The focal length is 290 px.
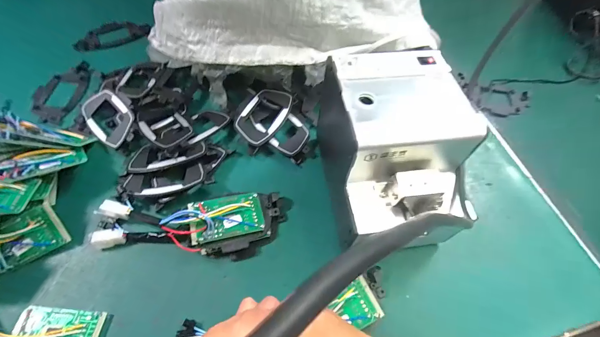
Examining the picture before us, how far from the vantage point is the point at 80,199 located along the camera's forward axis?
0.356 meters

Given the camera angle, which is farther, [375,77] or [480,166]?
[480,166]

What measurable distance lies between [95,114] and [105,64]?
5.30 inches

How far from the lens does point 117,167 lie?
38.3cm

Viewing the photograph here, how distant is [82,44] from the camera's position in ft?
1.600

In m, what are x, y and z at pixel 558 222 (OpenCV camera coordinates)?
(0.332, 0.069, 0.368)

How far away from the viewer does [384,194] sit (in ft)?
0.945

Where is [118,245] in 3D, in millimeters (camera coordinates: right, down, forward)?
(-204, 87, 324)

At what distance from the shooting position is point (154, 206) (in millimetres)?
350

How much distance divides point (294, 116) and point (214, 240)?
8.39 inches

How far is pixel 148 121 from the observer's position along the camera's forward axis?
40.8 cm

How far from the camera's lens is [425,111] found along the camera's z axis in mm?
269

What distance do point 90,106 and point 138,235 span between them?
0.712ft

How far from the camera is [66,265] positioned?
1.052ft

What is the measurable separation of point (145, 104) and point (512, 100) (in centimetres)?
59.7

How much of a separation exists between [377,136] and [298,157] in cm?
16.4

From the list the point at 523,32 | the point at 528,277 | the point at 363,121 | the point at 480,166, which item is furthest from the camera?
the point at 523,32

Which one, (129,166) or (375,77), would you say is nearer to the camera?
(375,77)

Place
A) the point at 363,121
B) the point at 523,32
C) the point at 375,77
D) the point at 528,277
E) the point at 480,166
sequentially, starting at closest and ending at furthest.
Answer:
the point at 363,121 → the point at 375,77 → the point at 528,277 → the point at 480,166 → the point at 523,32

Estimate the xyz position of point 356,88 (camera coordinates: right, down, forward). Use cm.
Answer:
(5.5, -7.7, 27.7)

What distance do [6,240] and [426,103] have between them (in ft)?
1.467

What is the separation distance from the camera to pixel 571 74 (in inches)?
21.57
